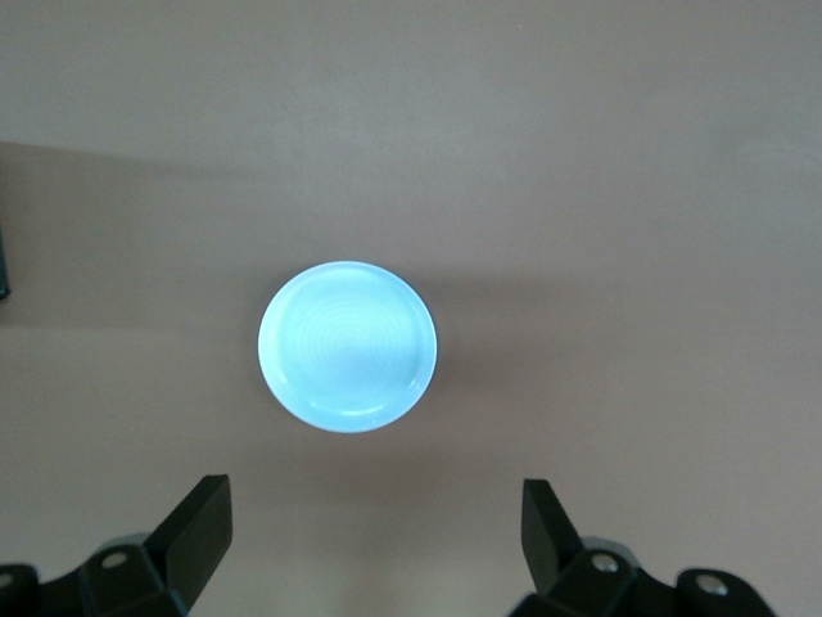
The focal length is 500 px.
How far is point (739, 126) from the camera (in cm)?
50.2
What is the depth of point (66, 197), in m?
0.493
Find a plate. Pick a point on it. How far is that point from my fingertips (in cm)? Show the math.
Where the fingertips would meet: pixel (381, 491), depth: about 16.4 cm
Plate: pixel (347, 346), depth: about 53.6 cm
Ahead = object depth - fingertip depth = 53.6 - 16.4 = 37.2 cm
Right of the fingertips: about -6.1 cm
Down from the fingertips: about -2.1 cm
Distance = sqrt(ahead^2 + right^2 + down^2) = sqrt(37.2^2 + (-6.1)^2 + (-2.1)^2) = 37.8 cm
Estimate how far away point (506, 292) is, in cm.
53.0
